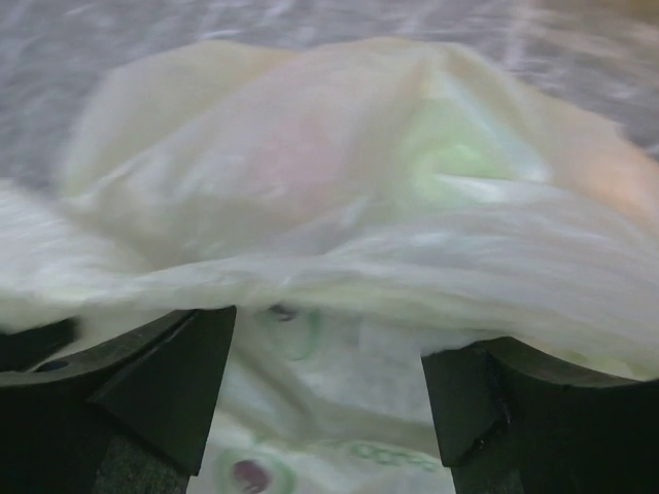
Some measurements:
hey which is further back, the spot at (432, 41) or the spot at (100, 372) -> The spot at (432, 41).
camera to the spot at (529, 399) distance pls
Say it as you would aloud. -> Six centimetres.
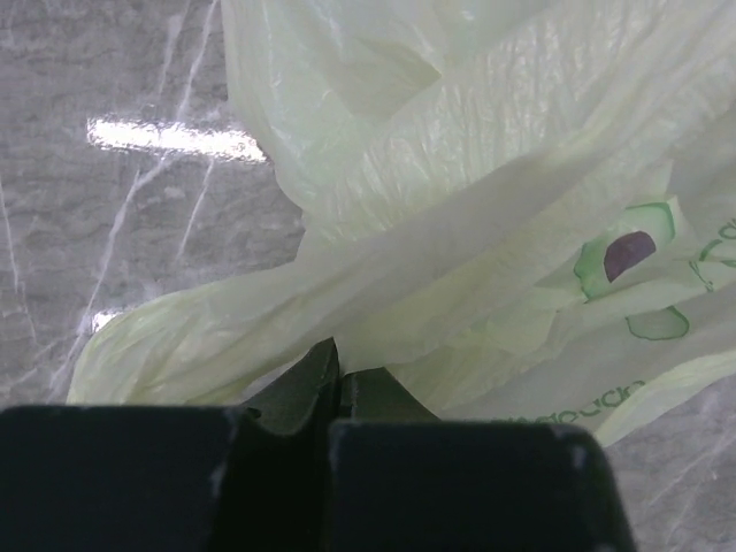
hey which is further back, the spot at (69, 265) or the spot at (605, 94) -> The spot at (69, 265).
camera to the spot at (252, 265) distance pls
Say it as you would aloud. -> Twenty-two centimetres.
